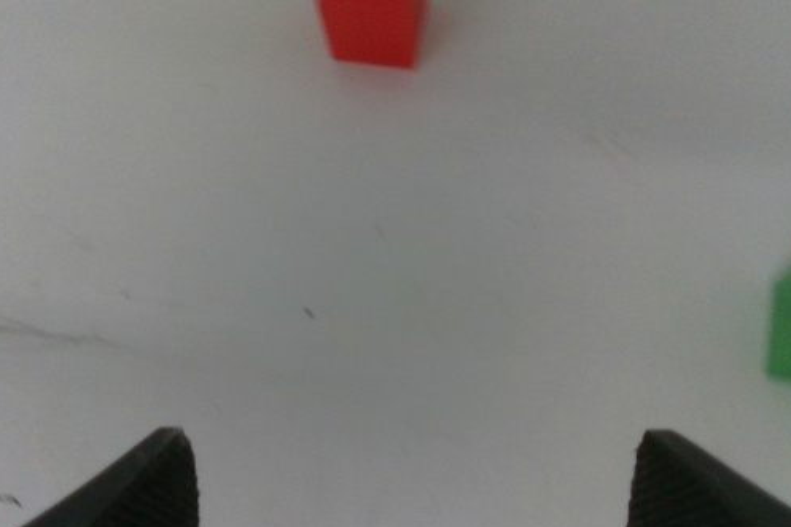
Query: Operator question: how far should I jog the arm left/right and up/down to center on the red cube at pixel column 373, row 26?
A. left by 0.8 cm, then up by 7.1 cm
B. left by 0.8 cm, then down by 7.1 cm
Result: A. left by 0.8 cm, then up by 7.1 cm
Query: Is the red cube at pixel column 373, row 26 beyond where the jaws end up after a 20 cm advance along their pointing direction?
A. Yes
B. No
Result: A. Yes
